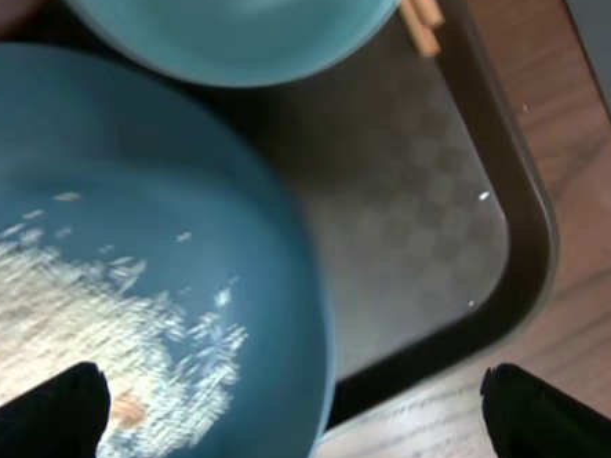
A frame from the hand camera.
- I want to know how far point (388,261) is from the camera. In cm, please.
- That's 20 centimeters.
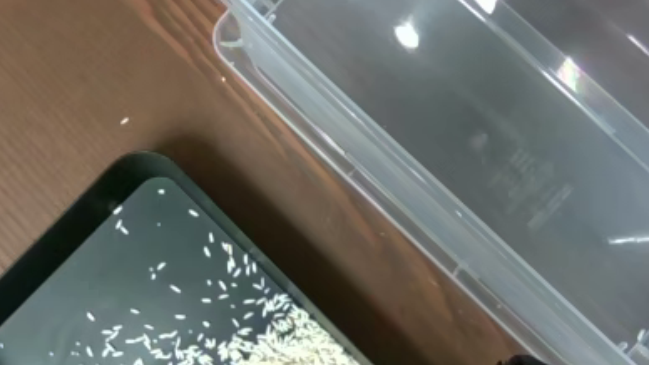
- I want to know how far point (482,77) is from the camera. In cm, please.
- That's 35 centimeters.
